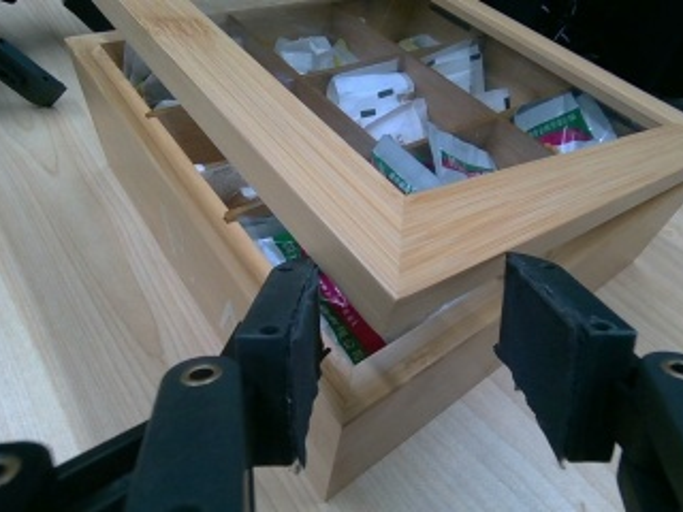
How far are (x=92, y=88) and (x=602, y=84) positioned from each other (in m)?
0.257

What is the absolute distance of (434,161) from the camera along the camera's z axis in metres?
0.179

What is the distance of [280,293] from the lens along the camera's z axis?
0.278 feet

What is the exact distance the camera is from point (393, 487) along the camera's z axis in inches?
6.96

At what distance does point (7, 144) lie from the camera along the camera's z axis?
287 mm

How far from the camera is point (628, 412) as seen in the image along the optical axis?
0.066m

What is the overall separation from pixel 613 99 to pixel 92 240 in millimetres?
282

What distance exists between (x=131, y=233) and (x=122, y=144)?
5.3 cm

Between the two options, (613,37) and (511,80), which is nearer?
(511,80)

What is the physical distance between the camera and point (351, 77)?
0.237m

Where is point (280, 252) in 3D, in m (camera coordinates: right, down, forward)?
(-0.020, -0.001, 0.160)

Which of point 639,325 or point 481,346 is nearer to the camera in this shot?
point 481,346

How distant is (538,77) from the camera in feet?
0.872

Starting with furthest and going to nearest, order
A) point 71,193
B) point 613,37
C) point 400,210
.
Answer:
point 613,37, point 71,193, point 400,210

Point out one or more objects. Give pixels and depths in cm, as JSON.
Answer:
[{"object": "lid", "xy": [517, 193], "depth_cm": 13.6}]

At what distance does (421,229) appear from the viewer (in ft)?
0.345

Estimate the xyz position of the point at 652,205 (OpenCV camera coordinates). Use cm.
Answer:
(13.9, -2.2, 19.8)

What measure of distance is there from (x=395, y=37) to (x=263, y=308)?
30.5 centimetres
